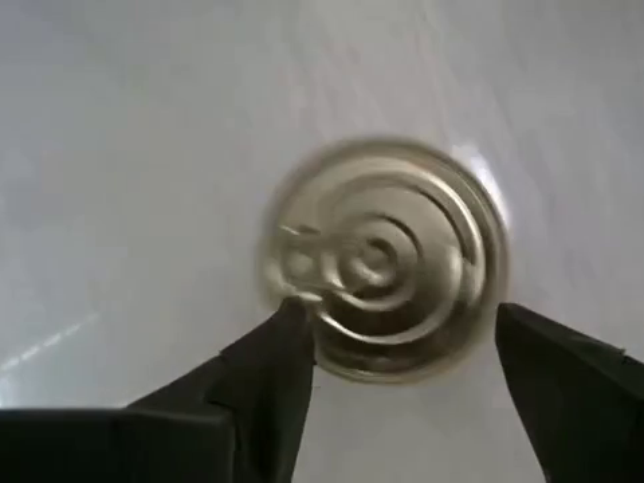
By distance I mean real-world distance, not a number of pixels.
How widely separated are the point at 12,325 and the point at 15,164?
0.270ft

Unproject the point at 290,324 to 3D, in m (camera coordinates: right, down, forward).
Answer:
(-0.006, 0.017, 0.090)

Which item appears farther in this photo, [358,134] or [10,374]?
[10,374]

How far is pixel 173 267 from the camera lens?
8.56 inches

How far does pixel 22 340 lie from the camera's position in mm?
231

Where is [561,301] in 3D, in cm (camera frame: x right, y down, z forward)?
(10.5, 2.6, 17.9)

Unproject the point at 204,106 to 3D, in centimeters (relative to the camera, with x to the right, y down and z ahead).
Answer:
(-5.7, -6.7, 22.1)

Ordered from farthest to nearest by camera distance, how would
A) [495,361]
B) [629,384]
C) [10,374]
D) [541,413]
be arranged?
1. [10,374]
2. [495,361]
3. [541,413]
4. [629,384]

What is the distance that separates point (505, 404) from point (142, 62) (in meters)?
0.24

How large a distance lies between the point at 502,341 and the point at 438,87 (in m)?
0.14

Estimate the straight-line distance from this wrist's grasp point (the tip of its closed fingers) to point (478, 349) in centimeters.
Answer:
9.5

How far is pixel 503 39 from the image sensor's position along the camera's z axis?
19.3 cm

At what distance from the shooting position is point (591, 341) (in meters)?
0.07

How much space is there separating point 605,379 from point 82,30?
27.6 centimetres

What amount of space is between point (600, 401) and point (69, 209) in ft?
0.80

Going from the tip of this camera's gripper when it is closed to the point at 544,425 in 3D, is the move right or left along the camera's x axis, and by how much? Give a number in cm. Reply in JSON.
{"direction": "right", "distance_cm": 2.0}

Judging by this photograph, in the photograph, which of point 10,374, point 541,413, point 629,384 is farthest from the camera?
point 10,374

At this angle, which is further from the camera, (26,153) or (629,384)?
(26,153)

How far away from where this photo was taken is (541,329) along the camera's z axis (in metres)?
0.08

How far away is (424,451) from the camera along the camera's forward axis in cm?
18.6

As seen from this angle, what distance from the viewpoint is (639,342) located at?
0.17 m

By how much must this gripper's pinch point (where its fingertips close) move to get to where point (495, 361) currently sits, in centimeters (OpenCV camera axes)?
(5.4, 3.4, 7.6)

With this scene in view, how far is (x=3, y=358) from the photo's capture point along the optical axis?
232 mm

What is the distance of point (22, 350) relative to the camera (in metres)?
0.23

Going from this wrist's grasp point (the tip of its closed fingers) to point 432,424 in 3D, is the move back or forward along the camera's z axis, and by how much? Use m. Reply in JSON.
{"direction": "forward", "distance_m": 0.079}

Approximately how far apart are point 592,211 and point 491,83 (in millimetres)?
74

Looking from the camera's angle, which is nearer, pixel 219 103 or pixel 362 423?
pixel 362 423
